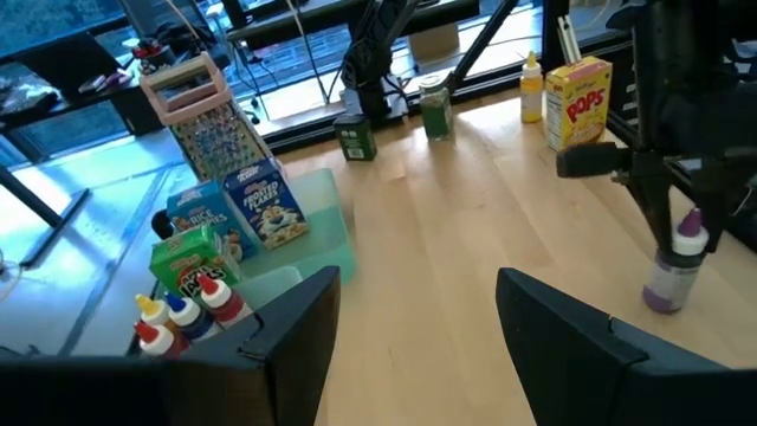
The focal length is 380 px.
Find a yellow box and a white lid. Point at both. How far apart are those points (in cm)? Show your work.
Yellow box: pixel (580, 81), depth ≈ 50.8 cm
White lid: pixel (182, 317), depth ≈ 39.8 cm
Gap in the image plane ≈ 55.4 cm
Depth gap = 50.8 - 39.8 = 11.0 cm
Straight-line distance = √(gap in the image plane² + depth gap²) = √(55.4² + 11.0²) = 56.5 cm
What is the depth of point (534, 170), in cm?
57.2
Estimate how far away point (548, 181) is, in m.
0.547
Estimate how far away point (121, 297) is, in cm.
186.0
